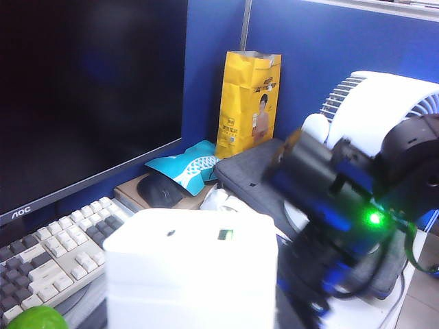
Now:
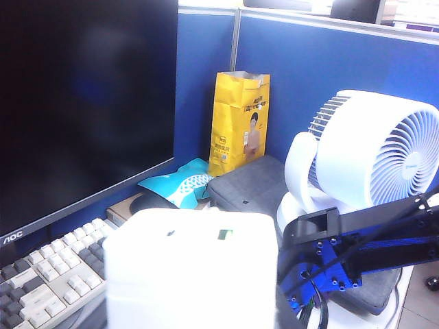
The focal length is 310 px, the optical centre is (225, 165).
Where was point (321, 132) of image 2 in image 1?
[333, 114]
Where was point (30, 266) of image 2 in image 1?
[38, 242]
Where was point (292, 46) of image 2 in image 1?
[305, 25]
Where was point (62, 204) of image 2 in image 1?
[69, 181]
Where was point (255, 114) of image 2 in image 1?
[265, 95]
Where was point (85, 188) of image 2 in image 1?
[92, 166]
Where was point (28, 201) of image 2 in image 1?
[36, 176]
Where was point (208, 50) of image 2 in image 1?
[218, 28]
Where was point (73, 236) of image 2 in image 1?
[80, 213]
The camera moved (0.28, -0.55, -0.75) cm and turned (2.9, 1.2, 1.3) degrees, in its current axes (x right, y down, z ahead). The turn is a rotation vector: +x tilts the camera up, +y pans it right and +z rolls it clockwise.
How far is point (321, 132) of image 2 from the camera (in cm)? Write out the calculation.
In image 1: (333, 114)
Lens distortion: small
Corrected for the turn = (333, 114) rotated by (-2.9, -1.2, -1.3) degrees = (324, 128)
Parallax in y = 128 − 132 = -4 px, too small to triangulate
Depth by eye ≈ 51.2 cm
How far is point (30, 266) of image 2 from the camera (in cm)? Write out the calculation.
In image 1: (38, 242)
Lens distortion: small
Corrected for the turn = (38, 242) rotated by (-2.9, -1.2, -1.3) degrees = (28, 264)
Parallax in x = 28 − 30 = -2 px, too small to triangulate
Depth by eye ≈ 51.9 cm
